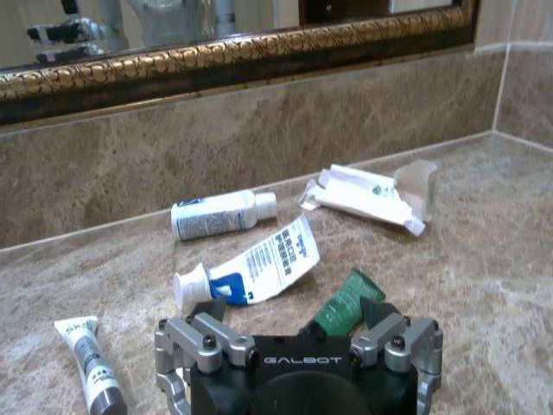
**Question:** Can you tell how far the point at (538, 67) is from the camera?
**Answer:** Its depth is about 19 inches.

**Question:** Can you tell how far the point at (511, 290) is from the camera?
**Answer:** Its depth is about 10 inches.

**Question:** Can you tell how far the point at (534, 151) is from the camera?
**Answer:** Its depth is about 19 inches.

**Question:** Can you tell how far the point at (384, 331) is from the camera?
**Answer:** Its depth is about 5 inches.

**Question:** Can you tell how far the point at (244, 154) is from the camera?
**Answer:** Its depth is about 18 inches.

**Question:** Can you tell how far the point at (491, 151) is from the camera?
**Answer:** Its depth is about 19 inches.

